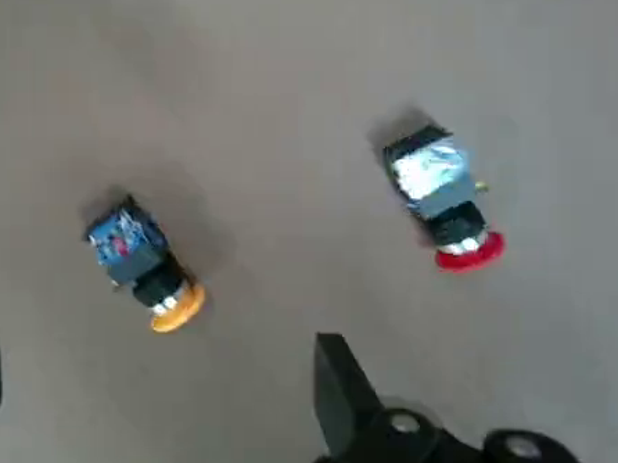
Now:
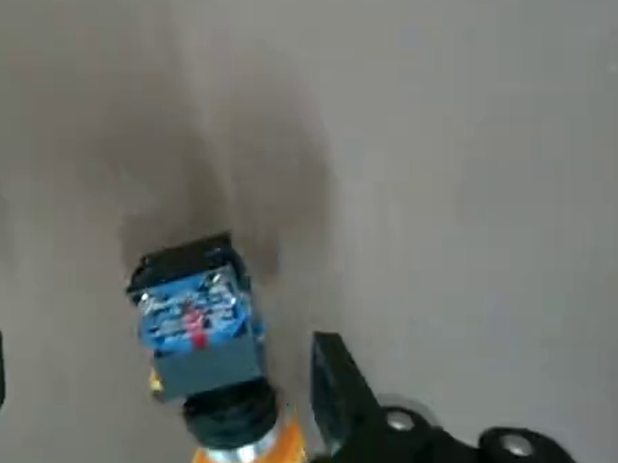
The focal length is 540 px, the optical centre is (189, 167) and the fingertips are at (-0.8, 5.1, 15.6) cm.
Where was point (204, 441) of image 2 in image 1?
[147, 303]
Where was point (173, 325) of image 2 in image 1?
[109, 248]
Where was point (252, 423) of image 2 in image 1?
[167, 285]
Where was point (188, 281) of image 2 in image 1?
[108, 225]
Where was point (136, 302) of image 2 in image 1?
[89, 242]
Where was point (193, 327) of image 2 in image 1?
[119, 246]
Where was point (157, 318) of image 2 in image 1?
[100, 248]
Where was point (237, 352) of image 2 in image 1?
[144, 252]
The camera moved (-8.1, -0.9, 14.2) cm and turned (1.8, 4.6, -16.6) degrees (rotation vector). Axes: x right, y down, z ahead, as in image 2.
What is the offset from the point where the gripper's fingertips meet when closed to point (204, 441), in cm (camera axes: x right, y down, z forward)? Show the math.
Match in image 1: (147, 303)
Lens distortion: small
Corrected for the turn = (147, 303) rotated by (-1.8, -4.6, 16.6) degrees = (63, 298)
Parallax in y = 298 - 441 = -143 px
Pixels from centre = 298 - 167 = 131 px
Depth = (focal length × move down - pixels from centre × move ahead) / parallax = (540 × (-0.9) - 131 × 14.2) / (-143) = (-486 - 1860.2) / (-143) = -2346.2 / (-143) = 16.4 cm
Right of the camera = (x - centre x) × depth / focal length = (204 - 189) × 16.4 / 540 = 0.5 cm
Down from the camera = (y - centre y) × depth / focal length = (441 - 167) × 16.4 / 540 = 8.3 cm
Offset = (right, down, depth) - fingertips = (0.5, 8.3, 16.4) - (-0.8, 5.1, 15.6) = (1.3, 3.2, 0.8) cm
Between the fingers? no
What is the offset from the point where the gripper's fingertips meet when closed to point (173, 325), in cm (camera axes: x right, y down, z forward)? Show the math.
Match in image 1: (109, 248)
Lens distortion: small
Corrected for the turn = (109, 248) rotated by (-1.8, -4.6, 16.6) degrees = (41, 234)
Parallax in x = 41 - 173 = -132 px
Pixels from centre = 41 - 189 = -148 px
Depth = (focal length × move right - pixels from centre × move ahead) / parallax = (540 × (-8.1) - (-148) × 14.2) / (-132) = (-4374 - (-2101.6)) / (-132) = -2272.4 / (-132) = 17.2 cm
Right of the camera = (x - centre x) × depth / focal length = (173 - 189) × 17.2 / 540 = -0.5 cm
Down from the camera = (y - centre y) × depth / focal length = (325 - 167) × 17.2 / 540 = 5.0 cm
Offset = (right, down, depth) - fingertips = (-0.5, 5.0, 17.2) - (-0.8, 5.1, 15.6) = (0.3, -0.1, 1.6) cm
Between the fingers? no
